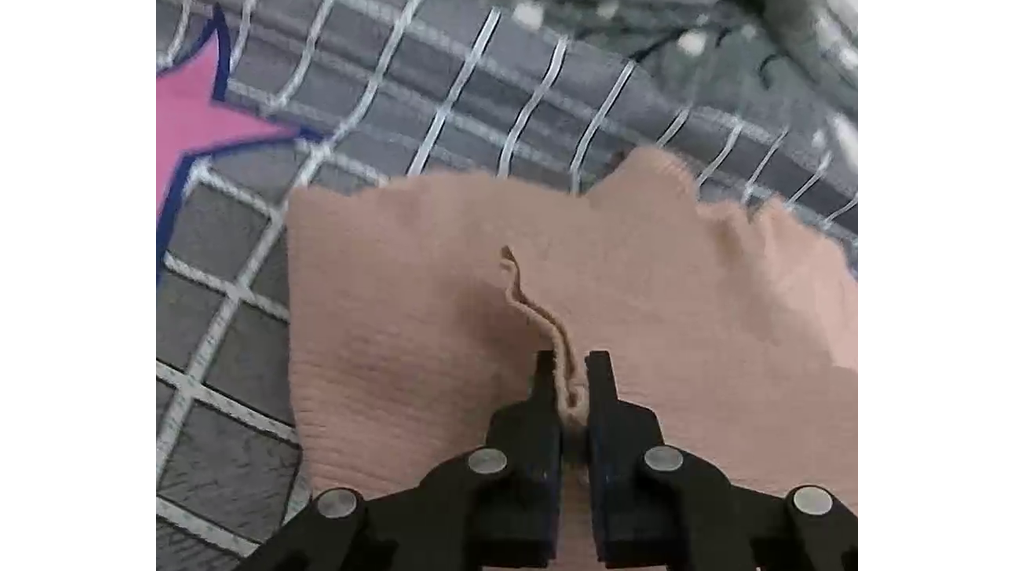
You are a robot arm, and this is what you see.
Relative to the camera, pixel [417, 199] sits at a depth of 0.18 m.
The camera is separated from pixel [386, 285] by 0.14 m.
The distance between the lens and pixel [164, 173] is 0.16 m.
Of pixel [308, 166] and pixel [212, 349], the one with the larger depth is pixel [308, 166].
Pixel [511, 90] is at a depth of 0.25 m.
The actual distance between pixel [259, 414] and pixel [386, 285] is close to 0.06 m.
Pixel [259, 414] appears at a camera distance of 0.13 m.
